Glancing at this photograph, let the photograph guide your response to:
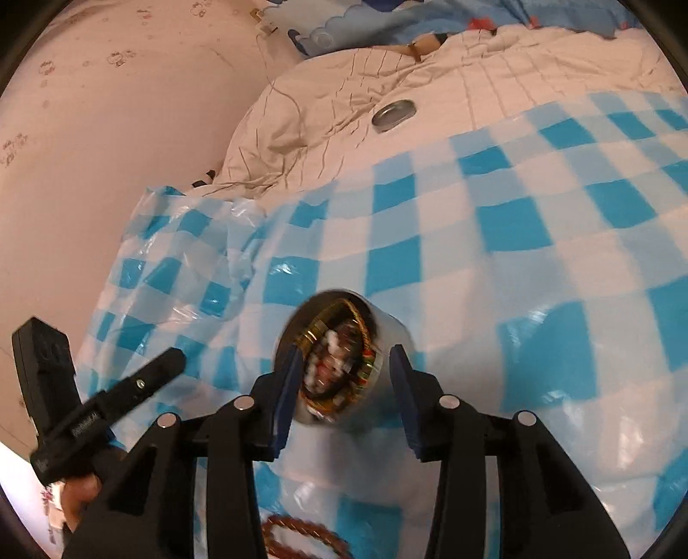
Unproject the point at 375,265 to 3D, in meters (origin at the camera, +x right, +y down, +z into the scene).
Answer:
(0.028, -0.021, 0.250)

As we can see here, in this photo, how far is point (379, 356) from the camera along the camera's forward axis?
0.467 feet

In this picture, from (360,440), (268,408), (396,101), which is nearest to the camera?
(268,408)

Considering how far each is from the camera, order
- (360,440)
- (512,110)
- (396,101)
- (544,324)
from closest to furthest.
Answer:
(544,324), (360,440), (512,110), (396,101)

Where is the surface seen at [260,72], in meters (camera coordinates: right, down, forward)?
(-0.351, -0.891, 0.784)

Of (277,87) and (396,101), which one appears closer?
(396,101)

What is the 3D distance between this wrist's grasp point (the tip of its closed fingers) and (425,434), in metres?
0.067

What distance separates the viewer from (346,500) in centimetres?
14.1

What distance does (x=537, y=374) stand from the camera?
0.345 ft

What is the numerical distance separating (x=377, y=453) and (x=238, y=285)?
0.282 meters

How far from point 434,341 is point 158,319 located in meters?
0.392

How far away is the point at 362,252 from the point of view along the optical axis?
0.890 feet

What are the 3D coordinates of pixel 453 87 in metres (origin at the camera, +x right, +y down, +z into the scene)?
(0.219, -0.408, 0.390)

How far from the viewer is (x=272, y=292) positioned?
0.270m

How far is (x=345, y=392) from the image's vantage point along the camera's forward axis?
0.163 m

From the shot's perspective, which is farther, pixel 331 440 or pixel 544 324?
pixel 331 440

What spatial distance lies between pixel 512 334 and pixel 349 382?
10.6cm

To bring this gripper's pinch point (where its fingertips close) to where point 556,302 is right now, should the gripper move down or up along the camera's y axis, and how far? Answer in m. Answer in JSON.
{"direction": "up", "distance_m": 0.029}

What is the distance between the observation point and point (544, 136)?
193 millimetres

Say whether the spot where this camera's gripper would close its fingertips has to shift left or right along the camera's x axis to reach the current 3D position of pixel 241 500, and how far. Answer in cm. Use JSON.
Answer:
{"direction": "left", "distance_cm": 2.5}

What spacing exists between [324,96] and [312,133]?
0.143 meters

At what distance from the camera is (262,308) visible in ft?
0.875

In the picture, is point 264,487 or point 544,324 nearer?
point 544,324

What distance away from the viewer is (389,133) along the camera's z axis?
1.367 ft

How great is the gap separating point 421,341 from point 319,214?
0.694 ft

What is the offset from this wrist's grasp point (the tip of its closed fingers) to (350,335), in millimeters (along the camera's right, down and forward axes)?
(3, -2, 61)

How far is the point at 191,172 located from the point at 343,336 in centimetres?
82.4
